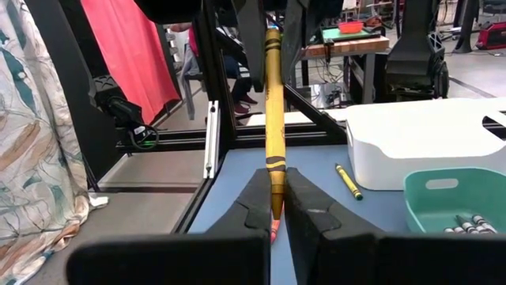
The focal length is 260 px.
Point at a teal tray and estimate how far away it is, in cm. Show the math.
Pixel: (447, 193)
Opposite edges: (454, 169), (455, 226)
Span in the image = √((455 − 454)² + (226 − 169)²) = 57 px
True span ≈ 6.4 cm
Distance = focal length × true span / span in the image = 260 × 6.4 / 57 = 29.2 cm
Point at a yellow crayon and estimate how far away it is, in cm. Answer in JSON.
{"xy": [356, 192], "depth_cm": 35.5}
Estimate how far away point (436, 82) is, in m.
0.425
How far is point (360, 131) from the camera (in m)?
0.393
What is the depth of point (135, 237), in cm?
3.6
